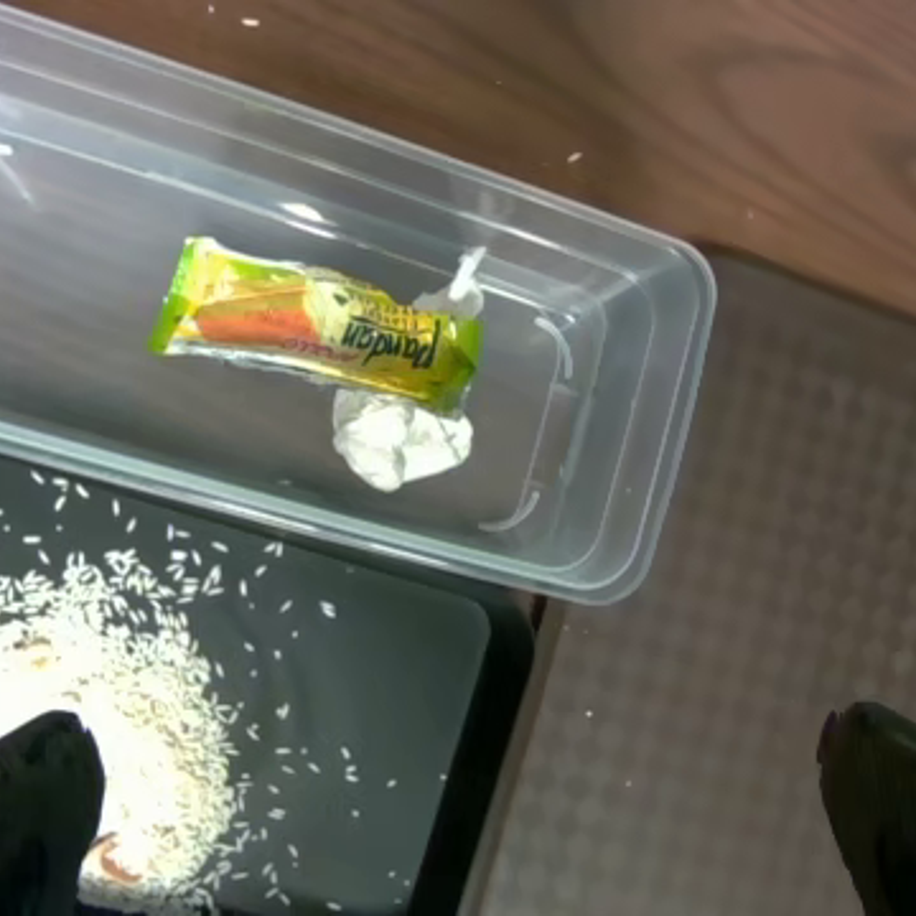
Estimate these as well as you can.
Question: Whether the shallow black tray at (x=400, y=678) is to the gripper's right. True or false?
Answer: false

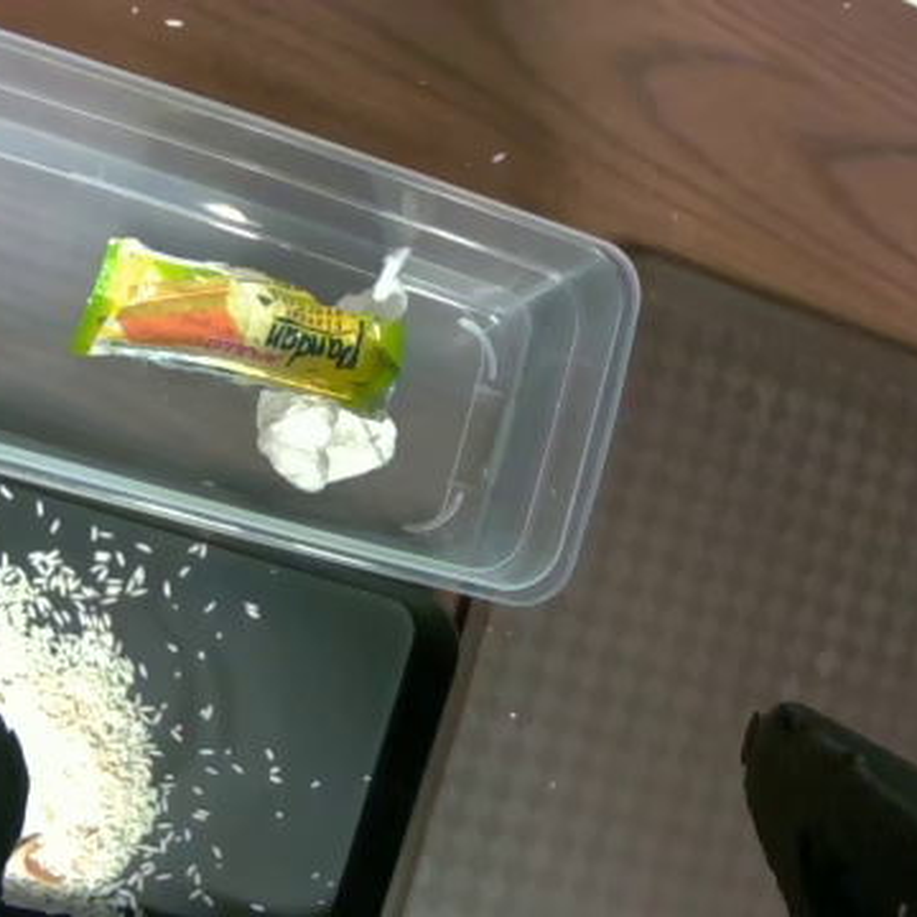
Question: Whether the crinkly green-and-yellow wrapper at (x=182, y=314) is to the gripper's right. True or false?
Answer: false

